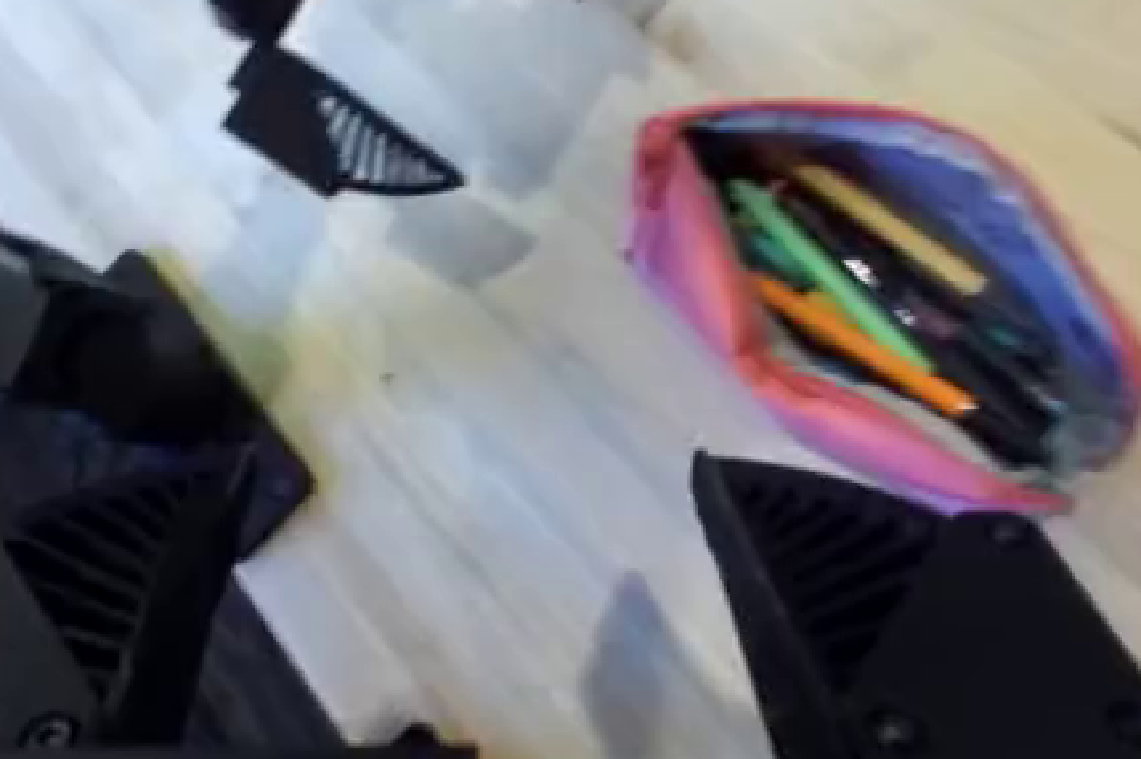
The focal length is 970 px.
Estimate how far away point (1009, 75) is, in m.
0.426
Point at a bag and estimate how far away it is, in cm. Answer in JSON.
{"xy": [927, 168], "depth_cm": 35.1}
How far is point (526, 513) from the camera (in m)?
0.475
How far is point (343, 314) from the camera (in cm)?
53.6
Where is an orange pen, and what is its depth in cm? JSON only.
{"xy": [810, 314], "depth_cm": 39.9}
